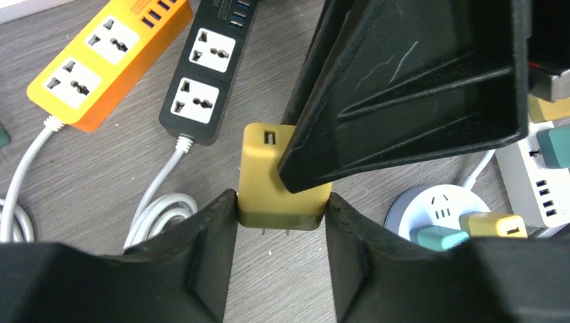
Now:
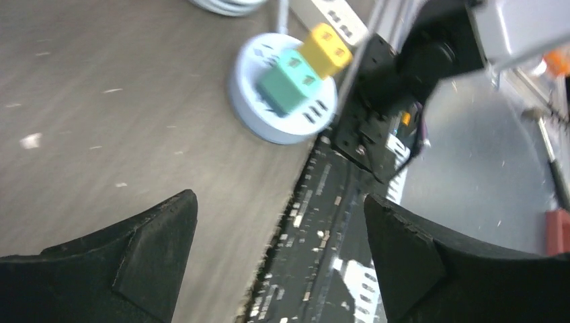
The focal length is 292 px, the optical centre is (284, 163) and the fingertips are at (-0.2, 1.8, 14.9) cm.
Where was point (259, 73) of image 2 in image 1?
[422, 221]
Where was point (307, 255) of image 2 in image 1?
out of view
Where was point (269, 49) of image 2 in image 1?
[445, 200]
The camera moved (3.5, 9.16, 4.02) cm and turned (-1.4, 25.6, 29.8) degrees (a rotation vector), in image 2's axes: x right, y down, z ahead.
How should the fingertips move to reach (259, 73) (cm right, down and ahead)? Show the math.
Same point in image 1: (422, 221)
Lens distortion: small
Without the rotation = (422, 221) rotated by (1.4, -25.6, -29.8) degrees = (295, 171)
Disparity in y = 171 - 73 = 98 px
Pixels from centre = 171 - 163 = 8 px
Depth = (focal length · move down - pixels from centre · move ahead) / disparity = (292 · 9.16 - 8 · 4.02) / 98 = (2674.72 - 32.16) / 98 = 2642.56 / 98 = 27.0 cm
Right of the camera = (x - centre x) · depth / focal length = (259 - 284) · 27.0 / 292 = -2.3 cm
Down from the camera = (y - centre y) · depth / focal length = (73 - 163) · 27.0 / 292 = -8.3 cm
From the fingertips = (right, down, depth) - fingertips = (-2.3, -8.3, 27.0) - (-0.2, 1.8, 14.9) = (-2.1, -10.1, 12.1) cm
Is that point where the fingertips would close? no
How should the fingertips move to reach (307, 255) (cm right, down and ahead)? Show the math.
Same point in image 1: out of view, so can't triangulate
Depth by eye ≈ 27.6 cm
Right of the camera = (x - centre x) · depth / focal length = (307 - 284) · 27.6 / 292 = 2.2 cm
Down from the camera = (y - centre y) · depth / focal length = (255 - 163) · 27.6 / 292 = 8.7 cm
From the fingertips = (right, down, depth) - fingertips = (2.2, 8.7, 27.6) - (-0.2, 1.8, 14.9) = (2.4, 6.9, 12.7) cm
Is that point where the fingertips would close? no
